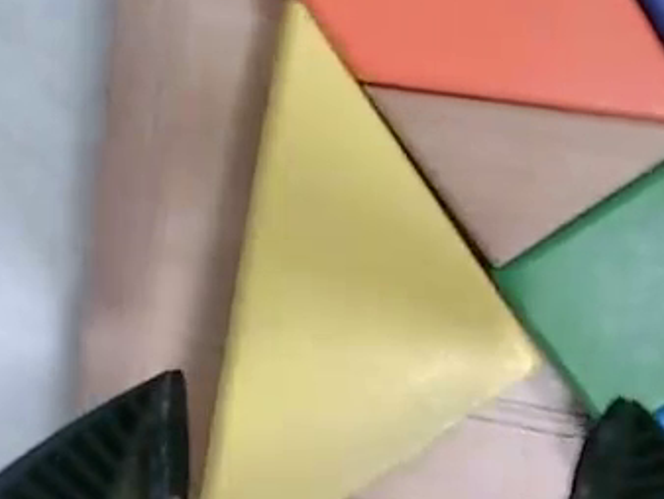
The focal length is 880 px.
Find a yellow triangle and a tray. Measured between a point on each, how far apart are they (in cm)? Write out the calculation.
Yellow triangle: at (342, 307), depth ≈ 13.7 cm
Tray: at (152, 89), depth ≈ 13.2 cm
Difference in the image plane ≈ 4.4 cm
Depth difference = 13.7 − 13.2 = 0.5 cm
Total distance = √(difference in the image plane² + depth difference²) = √(4.4² + 0.5²) = 4.4 cm
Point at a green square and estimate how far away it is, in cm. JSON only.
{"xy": [653, 279], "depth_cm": 13.4}
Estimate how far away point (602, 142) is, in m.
0.128
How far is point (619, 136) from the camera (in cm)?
12.8
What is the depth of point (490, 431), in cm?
15.2
